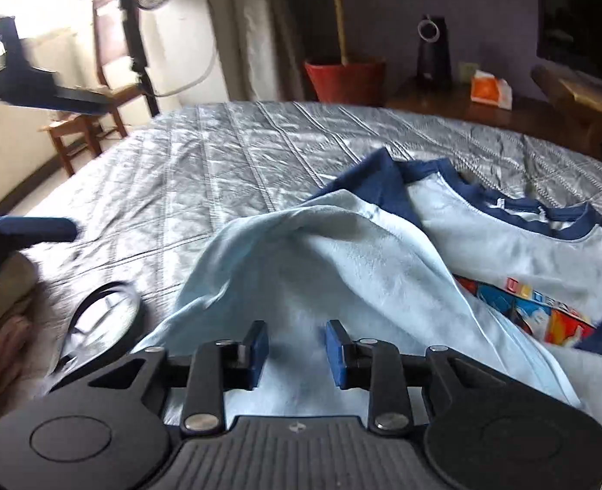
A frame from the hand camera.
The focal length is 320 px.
Operator: Depth check: is pixel (232,271) in front of pixel (331,76) from the camera's point of view?
A. Yes B. No
Robot: A. Yes
Operator: Which is farther out, pixel (285,410) or pixel (306,253)?
A. pixel (306,253) B. pixel (285,410)
Robot: A. pixel (306,253)
Operator: Is pixel (179,365) further back in the scene than pixel (411,342)?
A. Yes B. No
Robot: B. No
Operator: Is pixel (446,8) more than 40 cm from where the picture was taken?
A. No B. Yes
Robot: B. Yes
Operator: Please give distance of pixel (285,410) from pixel (446,8).
A. 284.2 cm B. 192.8 cm C. 88.7 cm D. 130.8 cm
Robot: D. 130.8 cm
